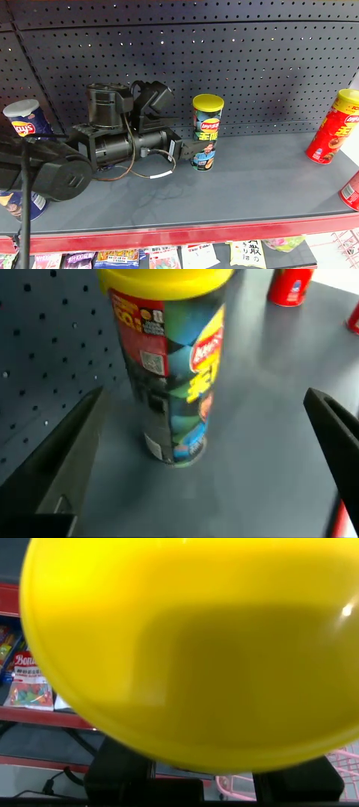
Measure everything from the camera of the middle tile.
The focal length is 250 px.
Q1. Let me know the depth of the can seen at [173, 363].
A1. 15.4cm

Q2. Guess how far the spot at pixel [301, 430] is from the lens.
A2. 30.0cm

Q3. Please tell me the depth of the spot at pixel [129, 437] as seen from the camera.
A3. 30.4cm

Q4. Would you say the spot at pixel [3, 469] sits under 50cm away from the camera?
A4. yep

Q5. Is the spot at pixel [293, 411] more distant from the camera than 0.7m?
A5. nope

